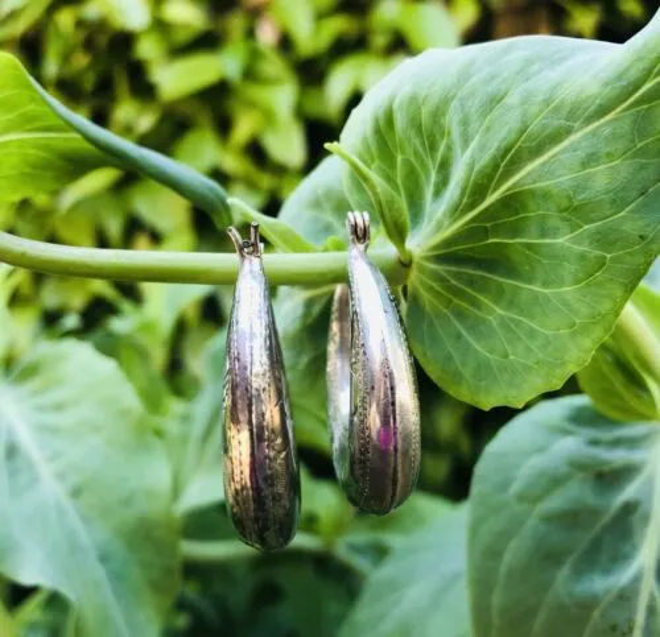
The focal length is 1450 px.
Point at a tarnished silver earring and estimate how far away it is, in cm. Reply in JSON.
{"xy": [258, 413], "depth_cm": 17.8}
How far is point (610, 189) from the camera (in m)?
0.191
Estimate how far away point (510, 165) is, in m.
0.199
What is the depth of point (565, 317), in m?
0.201
